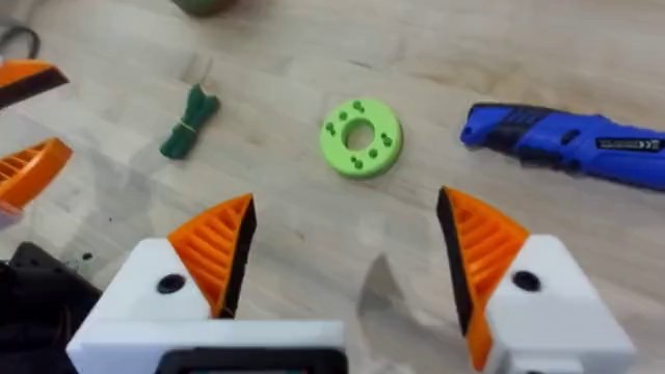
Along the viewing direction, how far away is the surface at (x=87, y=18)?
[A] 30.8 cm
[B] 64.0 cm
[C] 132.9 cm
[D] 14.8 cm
[B]
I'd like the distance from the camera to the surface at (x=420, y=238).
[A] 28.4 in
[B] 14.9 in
[B]
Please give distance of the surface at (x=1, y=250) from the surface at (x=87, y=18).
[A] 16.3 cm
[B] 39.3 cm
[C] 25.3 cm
[B]
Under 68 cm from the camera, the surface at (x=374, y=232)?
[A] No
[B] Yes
[B]
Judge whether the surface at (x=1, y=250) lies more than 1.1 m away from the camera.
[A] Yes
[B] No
[B]
